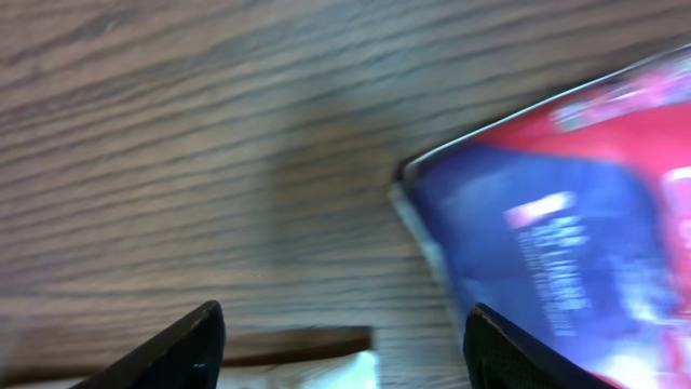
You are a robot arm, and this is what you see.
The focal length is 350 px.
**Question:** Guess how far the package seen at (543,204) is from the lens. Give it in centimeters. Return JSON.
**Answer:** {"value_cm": 10.4}

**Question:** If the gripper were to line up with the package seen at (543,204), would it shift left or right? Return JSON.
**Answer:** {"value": "right"}

